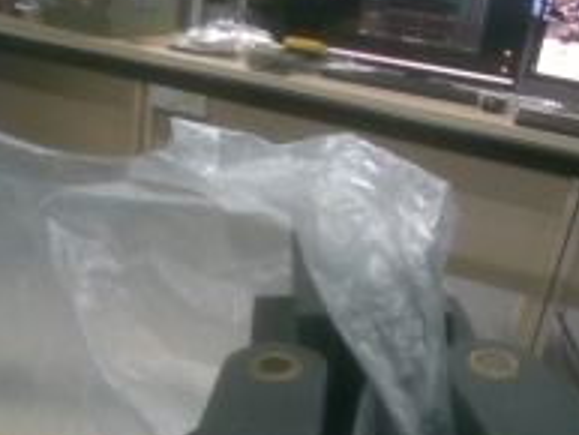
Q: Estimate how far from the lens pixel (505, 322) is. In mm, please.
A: 2285 mm.
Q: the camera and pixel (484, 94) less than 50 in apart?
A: No.
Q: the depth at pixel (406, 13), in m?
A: 1.95 m.
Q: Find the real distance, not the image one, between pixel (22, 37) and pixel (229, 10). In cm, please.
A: 102 cm.
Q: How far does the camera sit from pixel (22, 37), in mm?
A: 1756 mm.
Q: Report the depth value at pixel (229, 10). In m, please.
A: 2.59 m.
